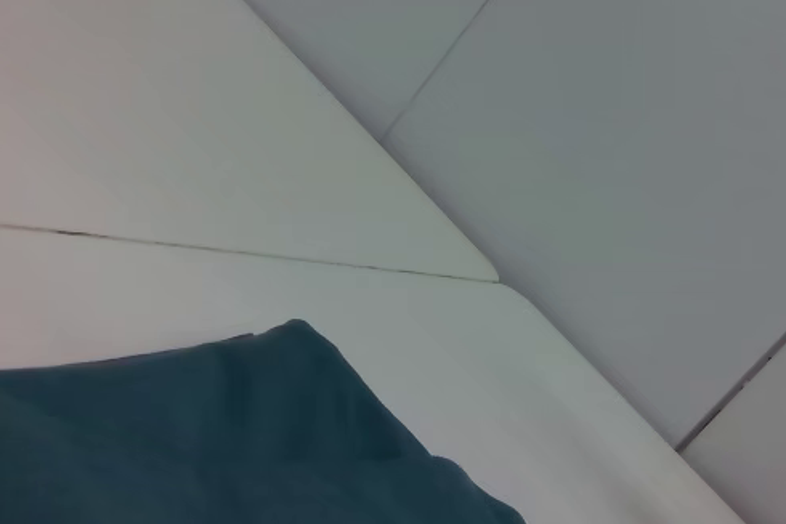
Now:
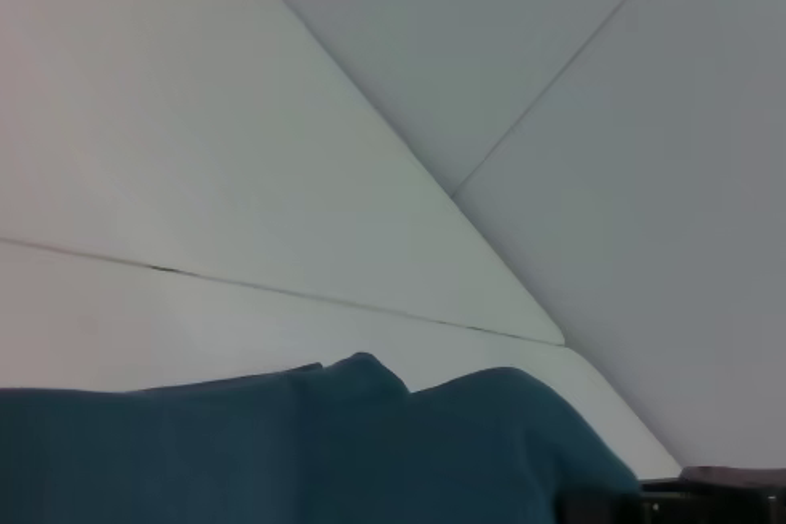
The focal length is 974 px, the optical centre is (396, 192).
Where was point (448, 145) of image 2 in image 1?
[373, 89]
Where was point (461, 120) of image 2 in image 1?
[384, 64]
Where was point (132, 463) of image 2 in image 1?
[41, 442]
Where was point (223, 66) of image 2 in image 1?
[131, 23]
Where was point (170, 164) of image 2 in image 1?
[75, 128]
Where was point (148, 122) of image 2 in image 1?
[49, 86]
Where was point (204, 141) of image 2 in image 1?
[112, 103]
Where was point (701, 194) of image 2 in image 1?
[625, 122]
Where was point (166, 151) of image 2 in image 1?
[70, 115]
